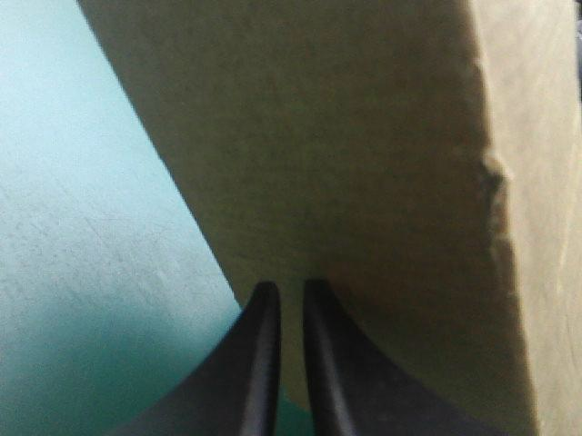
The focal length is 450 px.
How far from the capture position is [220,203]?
134 mm

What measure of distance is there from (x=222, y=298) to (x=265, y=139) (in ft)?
1.168

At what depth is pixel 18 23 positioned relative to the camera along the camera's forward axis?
0.498 m

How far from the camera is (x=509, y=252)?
0.079m

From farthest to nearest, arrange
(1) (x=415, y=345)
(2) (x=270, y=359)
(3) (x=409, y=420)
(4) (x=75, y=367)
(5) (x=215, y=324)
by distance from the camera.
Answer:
1. (5) (x=215, y=324)
2. (4) (x=75, y=367)
3. (1) (x=415, y=345)
4. (2) (x=270, y=359)
5. (3) (x=409, y=420)

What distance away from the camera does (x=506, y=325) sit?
86 millimetres

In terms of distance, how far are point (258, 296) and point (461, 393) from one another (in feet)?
0.176

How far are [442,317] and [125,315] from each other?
32.1cm

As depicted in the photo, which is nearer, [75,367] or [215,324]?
[75,367]

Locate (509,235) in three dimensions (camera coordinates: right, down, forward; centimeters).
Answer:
(3.8, 0.7, 7.8)

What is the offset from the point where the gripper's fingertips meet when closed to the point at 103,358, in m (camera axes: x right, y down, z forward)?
(-0.136, 0.088, 0.212)

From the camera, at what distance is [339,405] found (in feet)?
0.213

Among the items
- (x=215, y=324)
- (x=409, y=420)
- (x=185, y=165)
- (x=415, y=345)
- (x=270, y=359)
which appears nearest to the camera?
(x=409, y=420)

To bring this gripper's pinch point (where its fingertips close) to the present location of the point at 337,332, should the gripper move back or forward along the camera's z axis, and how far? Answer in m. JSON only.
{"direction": "back", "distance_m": 0.032}

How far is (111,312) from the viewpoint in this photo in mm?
359

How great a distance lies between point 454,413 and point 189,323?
360mm

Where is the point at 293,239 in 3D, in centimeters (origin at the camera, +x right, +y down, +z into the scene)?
(0.2, 1.1, 11.8)

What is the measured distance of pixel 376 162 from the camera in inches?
3.30

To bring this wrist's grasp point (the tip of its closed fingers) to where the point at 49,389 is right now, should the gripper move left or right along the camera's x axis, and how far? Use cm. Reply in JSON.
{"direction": "left", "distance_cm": 15.8}

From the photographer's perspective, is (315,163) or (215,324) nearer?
(315,163)

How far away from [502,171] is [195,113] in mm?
74

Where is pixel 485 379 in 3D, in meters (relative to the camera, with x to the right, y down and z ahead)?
(0.043, 0.040, 0.099)

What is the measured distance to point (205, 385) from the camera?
0.072 m

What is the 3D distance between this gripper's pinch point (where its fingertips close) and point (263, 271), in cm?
2.3

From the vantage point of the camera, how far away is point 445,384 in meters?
0.110

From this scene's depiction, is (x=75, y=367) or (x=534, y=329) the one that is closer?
(x=534, y=329)

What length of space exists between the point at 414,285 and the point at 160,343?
0.316 meters
